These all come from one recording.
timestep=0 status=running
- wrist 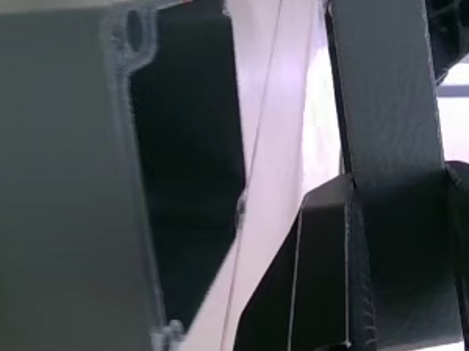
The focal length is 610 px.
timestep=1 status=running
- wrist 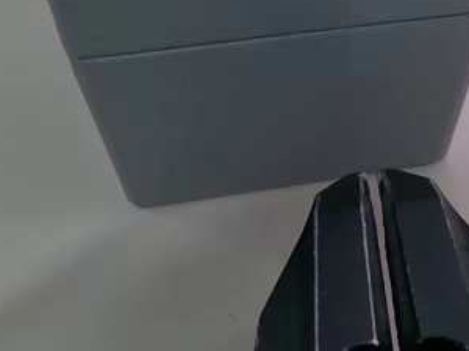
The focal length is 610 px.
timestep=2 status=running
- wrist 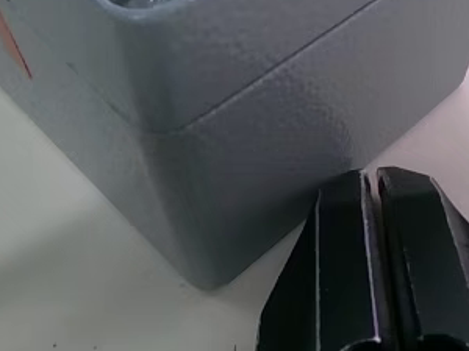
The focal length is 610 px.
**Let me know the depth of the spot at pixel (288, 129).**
77 mm

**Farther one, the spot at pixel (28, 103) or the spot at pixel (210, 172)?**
the spot at pixel (28, 103)

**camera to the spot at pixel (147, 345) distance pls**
96 mm

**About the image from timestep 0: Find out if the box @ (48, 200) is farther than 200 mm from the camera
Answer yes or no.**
no

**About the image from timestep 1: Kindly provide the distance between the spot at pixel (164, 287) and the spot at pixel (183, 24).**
48 mm

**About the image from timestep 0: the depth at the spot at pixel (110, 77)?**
91 mm

